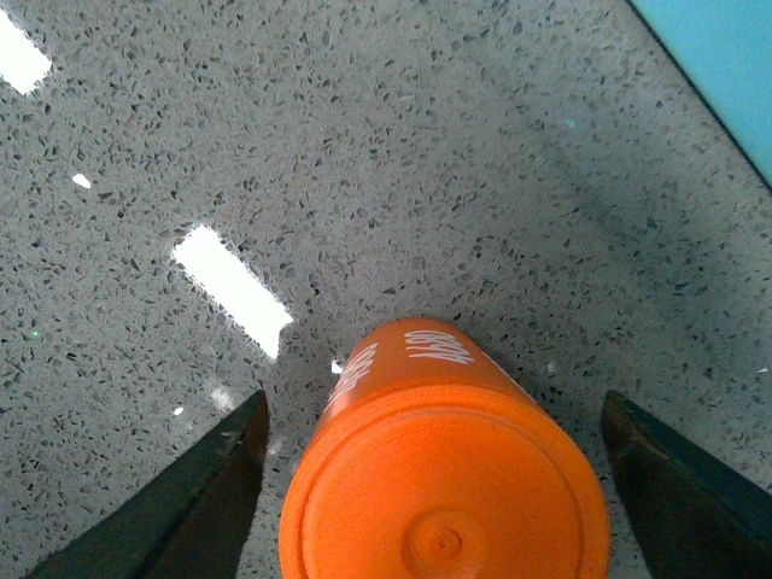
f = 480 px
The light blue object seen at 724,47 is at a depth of 11.5 cm.
